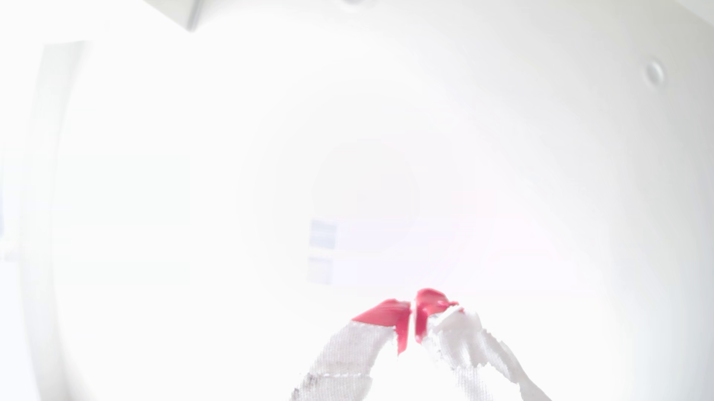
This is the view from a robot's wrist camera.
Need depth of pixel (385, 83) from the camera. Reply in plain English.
Maybe 0.411 metres.
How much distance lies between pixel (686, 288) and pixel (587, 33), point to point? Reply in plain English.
0.314 metres
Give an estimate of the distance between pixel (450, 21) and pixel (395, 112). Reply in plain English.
About 0.108 metres.
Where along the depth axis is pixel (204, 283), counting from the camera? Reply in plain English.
Maybe 0.423 metres.
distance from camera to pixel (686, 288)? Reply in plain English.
I'd estimate 0.410 metres.
